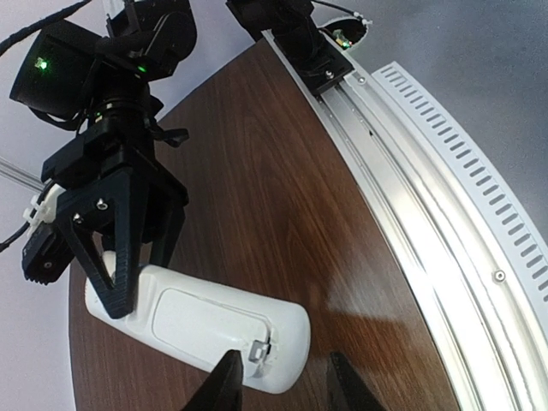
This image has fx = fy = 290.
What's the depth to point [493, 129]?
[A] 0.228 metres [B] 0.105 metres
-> [A]
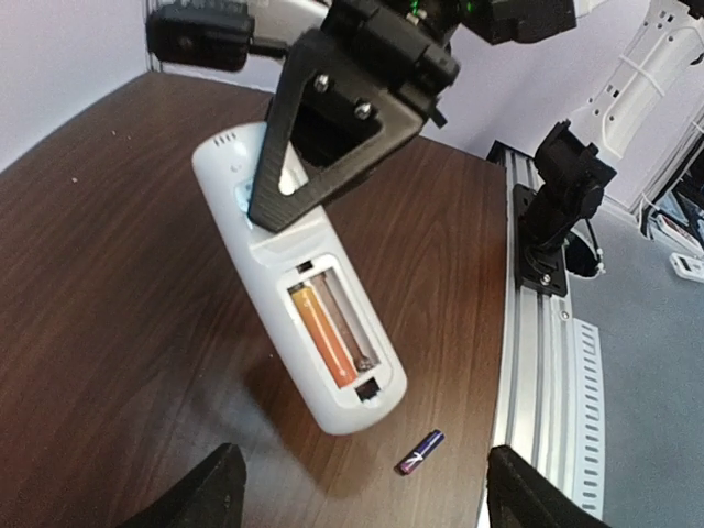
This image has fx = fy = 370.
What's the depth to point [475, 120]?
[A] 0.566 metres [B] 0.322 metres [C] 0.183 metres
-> [A]
